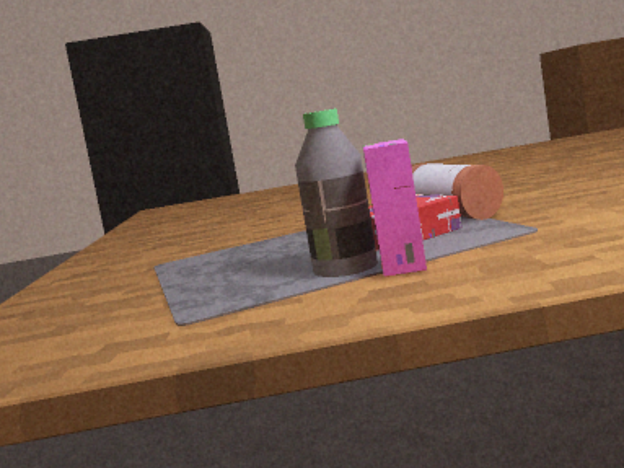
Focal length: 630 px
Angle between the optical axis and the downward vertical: 79°
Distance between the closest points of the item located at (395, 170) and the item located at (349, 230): 7 mm
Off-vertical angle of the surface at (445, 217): 0°
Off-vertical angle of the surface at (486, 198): 0°
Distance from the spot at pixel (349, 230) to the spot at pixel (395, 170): 68 mm
